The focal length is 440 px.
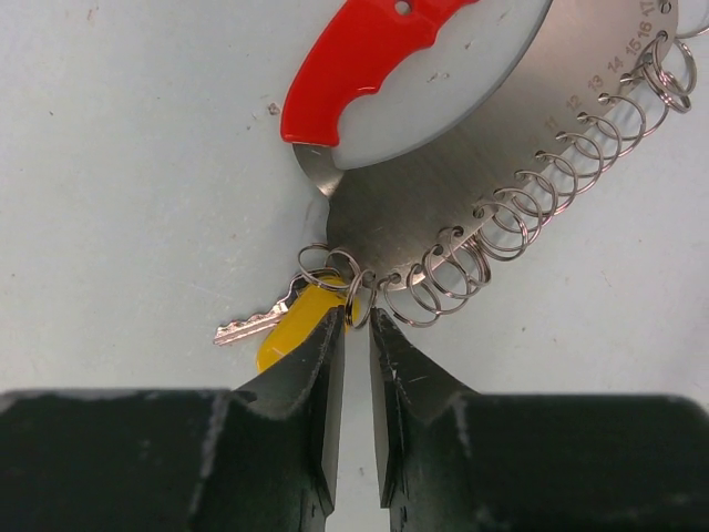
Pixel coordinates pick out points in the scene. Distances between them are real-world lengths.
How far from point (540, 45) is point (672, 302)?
4.60 inches

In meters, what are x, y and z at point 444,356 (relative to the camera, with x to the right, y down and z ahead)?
(0.034, 0.035, 0.174)

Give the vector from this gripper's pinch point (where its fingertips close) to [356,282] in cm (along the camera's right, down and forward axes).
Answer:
(0.0, -1.2, 0.8)

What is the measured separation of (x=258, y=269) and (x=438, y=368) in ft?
0.294

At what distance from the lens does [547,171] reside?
0.538ft

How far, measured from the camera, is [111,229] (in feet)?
0.507

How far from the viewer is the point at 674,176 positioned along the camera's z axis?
169 mm

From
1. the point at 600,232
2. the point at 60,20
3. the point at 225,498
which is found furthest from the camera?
the point at 600,232

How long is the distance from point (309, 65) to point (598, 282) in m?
0.138

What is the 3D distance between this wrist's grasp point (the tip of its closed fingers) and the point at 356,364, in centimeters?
3.0

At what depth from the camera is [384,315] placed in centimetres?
13.5

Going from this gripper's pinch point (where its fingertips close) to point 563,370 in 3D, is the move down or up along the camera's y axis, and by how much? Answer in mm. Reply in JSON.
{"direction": "down", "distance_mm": 26}

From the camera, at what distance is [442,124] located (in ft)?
0.519

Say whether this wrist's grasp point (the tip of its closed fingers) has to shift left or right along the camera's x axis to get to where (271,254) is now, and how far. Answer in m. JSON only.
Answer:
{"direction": "left", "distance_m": 0.031}

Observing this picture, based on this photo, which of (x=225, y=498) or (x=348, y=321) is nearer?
(x=225, y=498)

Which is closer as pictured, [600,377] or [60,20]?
[60,20]

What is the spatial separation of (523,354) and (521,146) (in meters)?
0.082

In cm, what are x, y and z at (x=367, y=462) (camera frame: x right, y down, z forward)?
(0.3, 8.0, 17.9)

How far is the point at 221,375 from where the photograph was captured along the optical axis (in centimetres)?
16.8

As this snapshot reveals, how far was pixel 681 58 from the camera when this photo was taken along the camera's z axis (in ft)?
0.529

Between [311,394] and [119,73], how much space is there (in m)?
0.134

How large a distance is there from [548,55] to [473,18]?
3.1cm

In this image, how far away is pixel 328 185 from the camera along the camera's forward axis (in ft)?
0.515

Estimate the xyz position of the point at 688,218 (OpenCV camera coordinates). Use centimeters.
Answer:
(13.2, -2.0, 17.2)

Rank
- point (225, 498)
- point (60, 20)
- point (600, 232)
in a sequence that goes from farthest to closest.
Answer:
1. point (600, 232)
2. point (60, 20)
3. point (225, 498)

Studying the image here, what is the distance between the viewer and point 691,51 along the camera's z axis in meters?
0.161

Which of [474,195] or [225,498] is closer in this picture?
[225,498]
